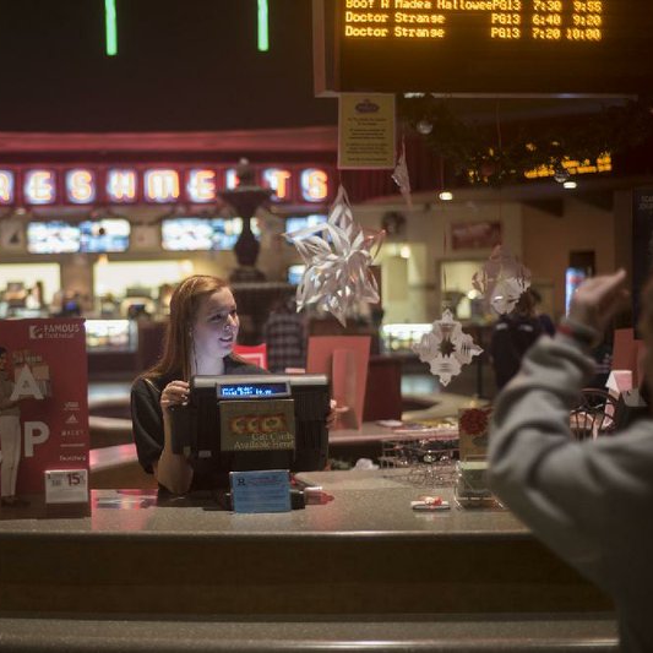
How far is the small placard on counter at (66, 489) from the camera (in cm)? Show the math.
Edges: (44, 486), (88, 486)
Actual size ~ 13.7 cm
Size in pixels = 88 - 44 = 44 px
Focal length ~ 1270 px
Depth = focal length * actual size / size in pixels = 1270 * 13.7 / 44 = 395.4 cm
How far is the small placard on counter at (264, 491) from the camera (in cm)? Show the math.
Edges: (229, 488), (291, 488)
Actual size ~ 19.0 cm
Size in pixels = 291 - 229 = 62 px
Depth = focal length * actual size / size in pixels = 1270 * 19.0 / 62 = 389.2 cm
